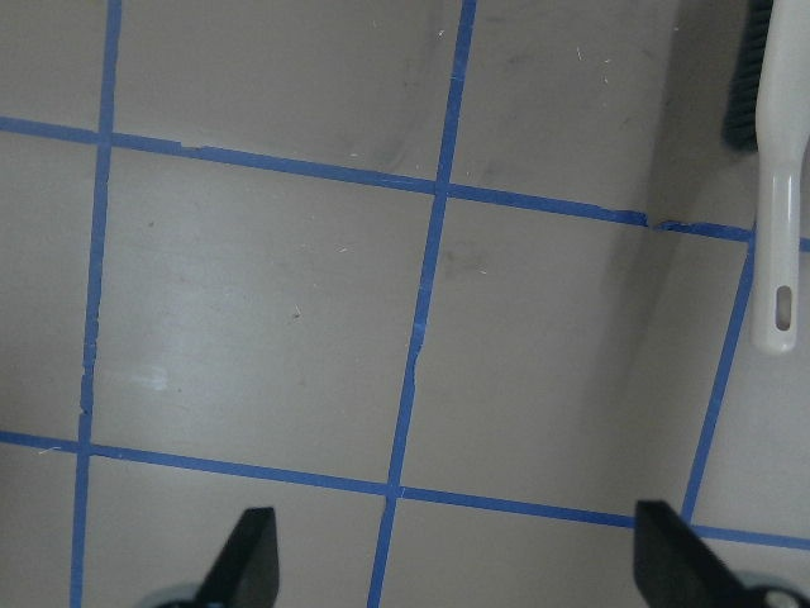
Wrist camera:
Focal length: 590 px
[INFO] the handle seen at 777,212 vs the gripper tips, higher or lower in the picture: higher
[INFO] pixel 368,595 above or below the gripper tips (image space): below
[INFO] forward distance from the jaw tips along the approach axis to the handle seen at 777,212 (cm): 21.6
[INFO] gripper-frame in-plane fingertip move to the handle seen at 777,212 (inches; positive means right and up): [8.5, 3.7]
